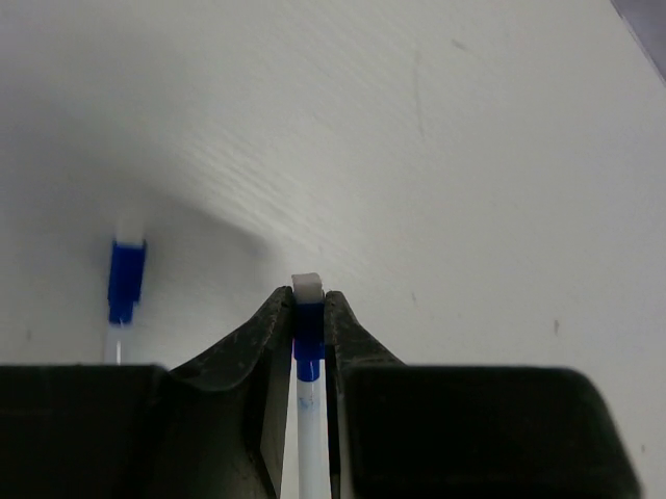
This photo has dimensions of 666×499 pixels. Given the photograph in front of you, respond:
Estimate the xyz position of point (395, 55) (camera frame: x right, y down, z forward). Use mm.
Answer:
(31, -87, 178)

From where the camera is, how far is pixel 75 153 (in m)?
0.14

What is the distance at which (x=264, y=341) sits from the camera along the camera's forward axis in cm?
9.5

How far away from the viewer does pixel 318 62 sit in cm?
16.6

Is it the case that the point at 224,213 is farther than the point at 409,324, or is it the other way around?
the point at 409,324

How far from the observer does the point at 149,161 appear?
0.15m

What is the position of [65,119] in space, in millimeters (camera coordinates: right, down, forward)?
(-89, -46, 138)

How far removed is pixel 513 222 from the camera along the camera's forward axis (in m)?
0.23

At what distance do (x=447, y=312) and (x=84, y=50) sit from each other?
203mm

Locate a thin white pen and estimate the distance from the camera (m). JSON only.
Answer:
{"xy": [306, 437], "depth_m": 0.161}

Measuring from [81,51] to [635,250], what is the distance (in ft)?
1.10

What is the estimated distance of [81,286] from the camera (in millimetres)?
153

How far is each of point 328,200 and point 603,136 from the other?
0.18 metres

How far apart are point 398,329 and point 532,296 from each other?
0.10 metres

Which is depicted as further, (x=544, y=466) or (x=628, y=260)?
(x=628, y=260)

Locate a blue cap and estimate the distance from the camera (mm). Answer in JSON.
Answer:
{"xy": [307, 359], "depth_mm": 147}

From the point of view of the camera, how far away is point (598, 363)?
29.9cm

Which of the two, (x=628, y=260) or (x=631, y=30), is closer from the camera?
(x=631, y=30)

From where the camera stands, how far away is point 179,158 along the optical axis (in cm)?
15.5
